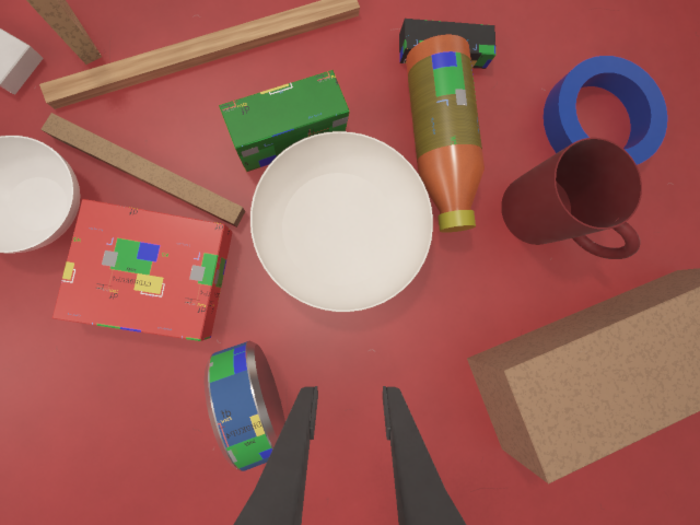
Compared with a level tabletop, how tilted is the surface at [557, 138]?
90 deg
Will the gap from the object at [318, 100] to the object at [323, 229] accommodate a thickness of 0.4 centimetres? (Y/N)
Y
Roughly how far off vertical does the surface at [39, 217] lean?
90 deg
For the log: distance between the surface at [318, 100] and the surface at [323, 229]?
10.4 centimetres
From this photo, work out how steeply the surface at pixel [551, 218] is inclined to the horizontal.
90 deg
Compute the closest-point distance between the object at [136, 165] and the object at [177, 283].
0.5 centimetres
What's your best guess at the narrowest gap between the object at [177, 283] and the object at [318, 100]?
5.5 centimetres
